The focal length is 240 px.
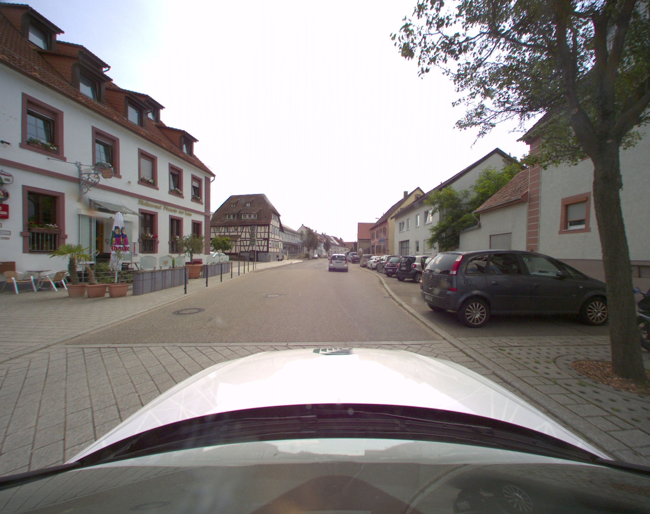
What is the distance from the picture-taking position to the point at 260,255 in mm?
42437

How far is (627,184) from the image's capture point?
7.78 meters

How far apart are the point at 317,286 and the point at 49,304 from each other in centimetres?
873

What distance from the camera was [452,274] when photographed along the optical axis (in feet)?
16.9

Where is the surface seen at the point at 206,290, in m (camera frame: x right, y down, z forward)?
(-5.36, 1.47, 10.57)

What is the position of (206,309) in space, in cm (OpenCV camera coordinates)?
(-343, 148, 679)

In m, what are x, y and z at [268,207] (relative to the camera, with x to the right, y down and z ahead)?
(-11.01, -8.65, 44.15)

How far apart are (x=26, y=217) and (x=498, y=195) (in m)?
22.4

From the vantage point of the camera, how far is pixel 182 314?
6323mm

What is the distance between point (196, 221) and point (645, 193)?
2250cm

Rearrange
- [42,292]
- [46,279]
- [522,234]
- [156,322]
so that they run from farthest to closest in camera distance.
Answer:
[522,234] → [46,279] → [42,292] → [156,322]

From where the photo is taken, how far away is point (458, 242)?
18452 mm

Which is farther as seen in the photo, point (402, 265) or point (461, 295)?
point (402, 265)

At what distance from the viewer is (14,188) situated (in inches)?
342

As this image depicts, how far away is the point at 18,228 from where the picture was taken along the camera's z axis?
8.77 meters

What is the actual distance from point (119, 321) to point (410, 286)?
35.7 feet

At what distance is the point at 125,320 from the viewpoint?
568cm

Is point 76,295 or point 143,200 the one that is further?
point 143,200

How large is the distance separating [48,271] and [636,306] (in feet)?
53.5

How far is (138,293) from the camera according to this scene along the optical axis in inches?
337

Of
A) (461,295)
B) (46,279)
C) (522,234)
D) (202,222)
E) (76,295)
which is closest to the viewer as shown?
(461,295)

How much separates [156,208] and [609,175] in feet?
60.2

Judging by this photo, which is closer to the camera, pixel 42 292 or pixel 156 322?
pixel 156 322
